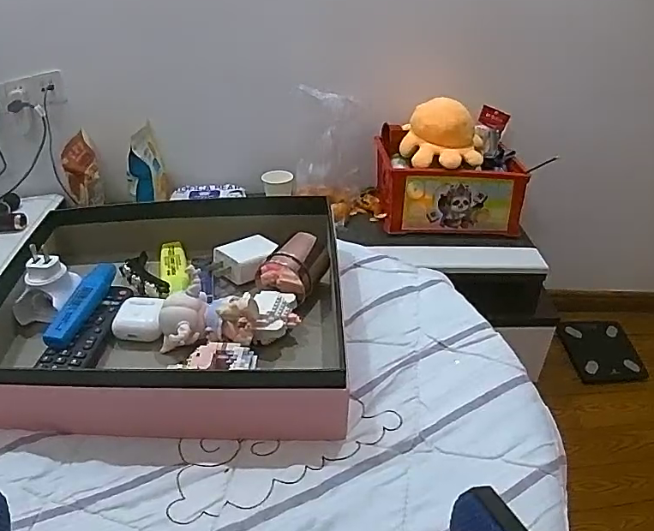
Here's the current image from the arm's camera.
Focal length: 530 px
Where in the image do you see the pink box, and how far from the camera (in mm)? (152,410), 307 millimetres
How far back from the lens is the spot at (446,331) in mm? 412
Is there a white plug adapter in view? yes
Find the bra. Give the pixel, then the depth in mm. not in frame
Point to the black remote. (75,350)
How much distance separates the camera from the white earbud case in mm? 388
